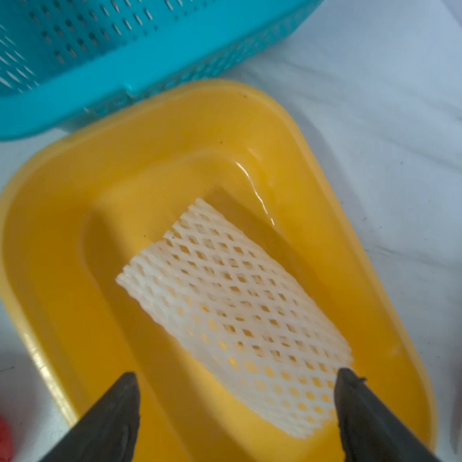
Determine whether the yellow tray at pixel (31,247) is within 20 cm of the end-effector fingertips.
yes

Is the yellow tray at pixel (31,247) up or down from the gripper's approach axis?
up

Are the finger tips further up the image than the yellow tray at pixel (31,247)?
no

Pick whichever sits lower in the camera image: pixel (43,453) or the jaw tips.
pixel (43,453)

